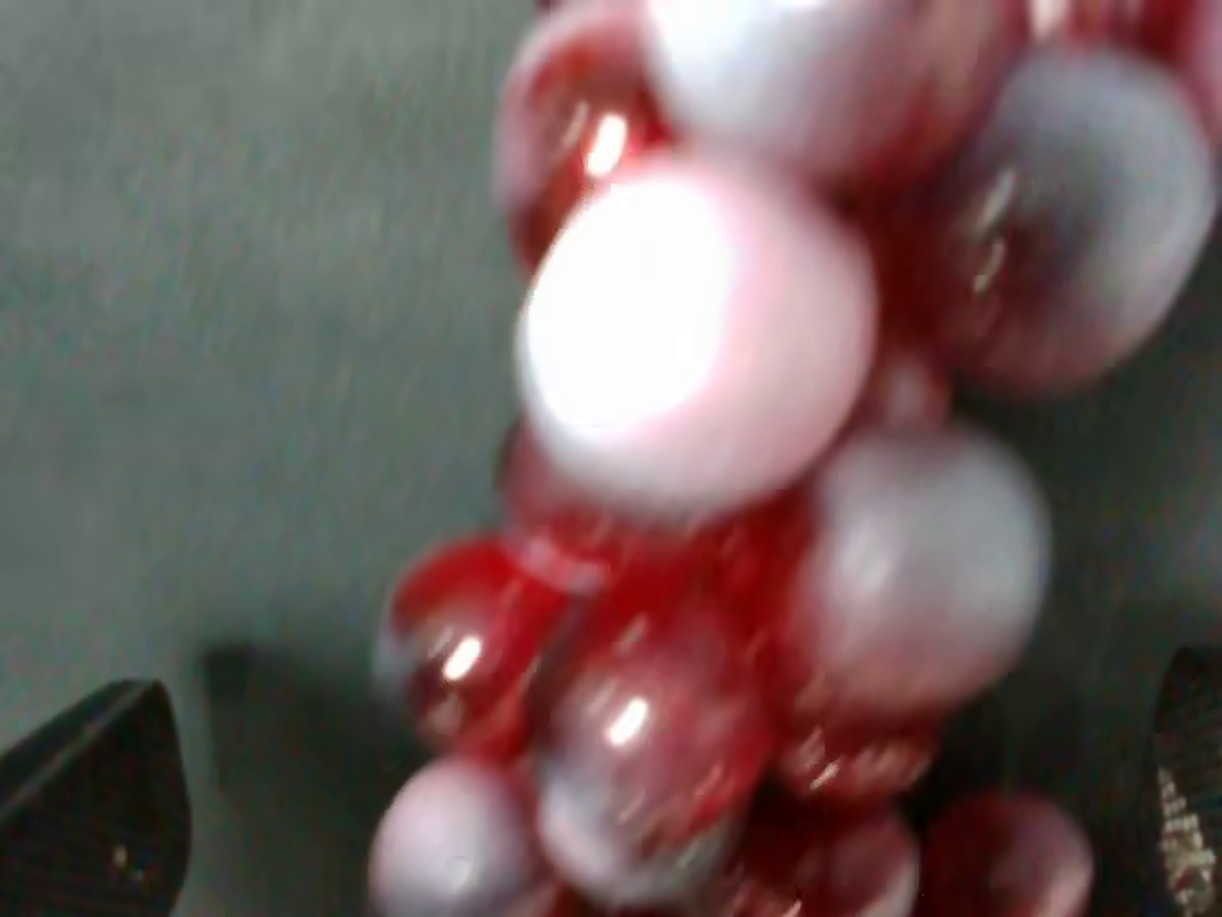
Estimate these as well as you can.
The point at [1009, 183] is 3 cm above the table.
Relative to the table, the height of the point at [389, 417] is 0 cm.
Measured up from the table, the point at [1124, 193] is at 3 cm.
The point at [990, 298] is 3 cm above the table.
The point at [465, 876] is 4 cm above the table.
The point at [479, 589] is 3 cm above the table.
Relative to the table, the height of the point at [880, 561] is 4 cm.
